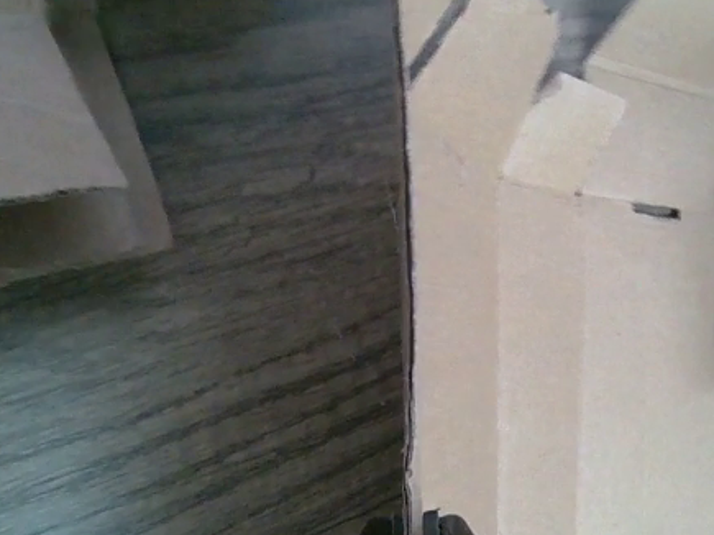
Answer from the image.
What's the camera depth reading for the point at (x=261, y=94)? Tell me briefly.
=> Roughly 187mm from the viewpoint.
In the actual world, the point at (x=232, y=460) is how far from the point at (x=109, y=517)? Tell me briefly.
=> About 34mm apart.
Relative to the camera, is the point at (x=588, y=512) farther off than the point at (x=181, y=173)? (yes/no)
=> Yes.
